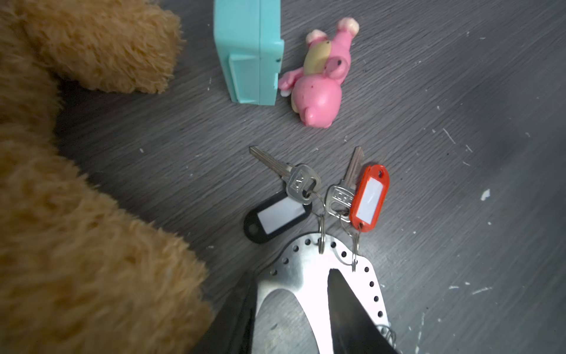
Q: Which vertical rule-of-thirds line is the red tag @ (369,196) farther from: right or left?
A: left
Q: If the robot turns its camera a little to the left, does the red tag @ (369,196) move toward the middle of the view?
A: no
